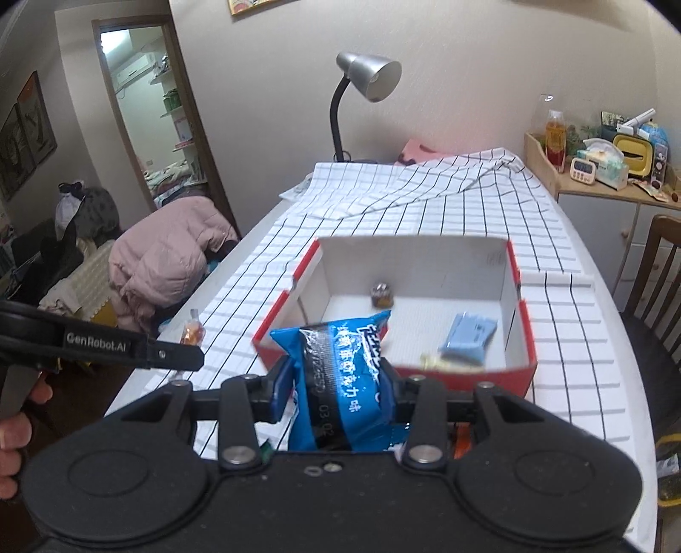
Compare the pink jacket at pixel <166, 263> with the desk lamp at pixel <361, 72>: which one is closer to the camera?
the desk lamp
Compare the blue snack bag at pixel <341, 374> with the red box at pixel <467, 376>: which one is closer to the camera?
the blue snack bag
Compare point <121, 290> with point <207, 311>: which one is closer to the camera?
point <207, 311>
Compare point <447, 338> with point <293, 180>: which one is closer to the camera?
point <447, 338>
Compare point <245, 228> with point <158, 511>: which one is closer to the camera?
point <158, 511>
how far apart the desk lamp at pixel <361, 72> and point <419, 91>
Give it in inches. Roughly is fine.
12in
Range to point <419, 91> in inches? Roughly is fine.
35in
Estimate the real-world distance between the blue snack bag at pixel <341, 374> and the red box at pixel <467, 376>. Give it in inches. Roughly is fine.
6in
